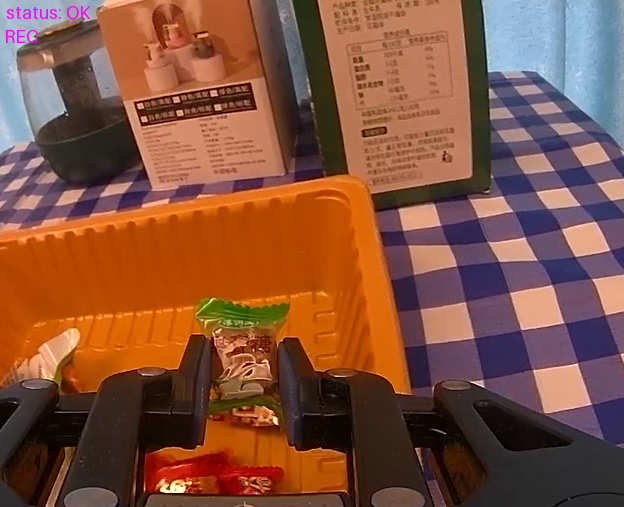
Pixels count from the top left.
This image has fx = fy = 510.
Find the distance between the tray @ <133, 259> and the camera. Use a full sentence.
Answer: Relative to the camera, the tray @ <133, 259> sits at a depth of 31.8 centimetres.
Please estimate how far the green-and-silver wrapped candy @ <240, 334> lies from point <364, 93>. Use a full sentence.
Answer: As the crow flies, the green-and-silver wrapped candy @ <240, 334> to point <364, 93> is 24.6 centimetres.
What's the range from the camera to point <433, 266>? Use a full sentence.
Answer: The range from the camera to point <433, 266> is 33.5 centimetres.
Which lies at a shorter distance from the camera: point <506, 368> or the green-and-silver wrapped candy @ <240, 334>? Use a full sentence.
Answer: Between point <506, 368> and the green-and-silver wrapped candy @ <240, 334>, the lens is nearest to the green-and-silver wrapped candy @ <240, 334>.
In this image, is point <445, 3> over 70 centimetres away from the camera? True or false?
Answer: false
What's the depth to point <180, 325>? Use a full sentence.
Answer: Seen from the camera, point <180, 325> lies at a depth of 32.5 centimetres.
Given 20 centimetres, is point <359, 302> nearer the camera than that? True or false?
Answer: false
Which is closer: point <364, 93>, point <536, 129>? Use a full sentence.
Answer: From the camera's viewpoint, the closer of point <364, 93> and point <536, 129> is point <364, 93>.
